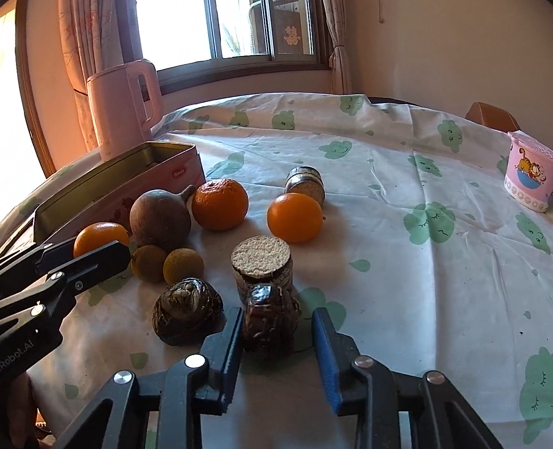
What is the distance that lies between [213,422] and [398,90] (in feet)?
8.701

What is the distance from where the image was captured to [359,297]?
131 mm

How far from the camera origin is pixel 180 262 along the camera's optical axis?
142 millimetres

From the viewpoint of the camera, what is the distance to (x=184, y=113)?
494 mm

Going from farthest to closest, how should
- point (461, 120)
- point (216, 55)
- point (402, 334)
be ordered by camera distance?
point (216, 55), point (461, 120), point (402, 334)

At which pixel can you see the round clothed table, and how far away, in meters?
[414, 279], 0.134 meters

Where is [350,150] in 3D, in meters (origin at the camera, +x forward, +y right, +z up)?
(0.319, 0.101, 0.104)

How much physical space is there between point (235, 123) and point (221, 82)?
115.0 cm

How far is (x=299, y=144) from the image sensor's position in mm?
350

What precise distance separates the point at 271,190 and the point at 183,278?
130mm

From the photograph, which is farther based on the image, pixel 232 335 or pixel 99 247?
pixel 99 247

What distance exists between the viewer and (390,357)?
98mm

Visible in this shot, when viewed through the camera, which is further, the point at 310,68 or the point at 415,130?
the point at 310,68

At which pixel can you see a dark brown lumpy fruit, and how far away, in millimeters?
(270,321), 94 millimeters

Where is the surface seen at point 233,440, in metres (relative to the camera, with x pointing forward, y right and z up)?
(0.073, -0.019, -0.091)

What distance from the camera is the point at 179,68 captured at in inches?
44.58

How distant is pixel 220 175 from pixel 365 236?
0.182 meters

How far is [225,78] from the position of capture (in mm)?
1334

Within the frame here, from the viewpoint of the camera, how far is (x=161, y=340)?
0.117 metres
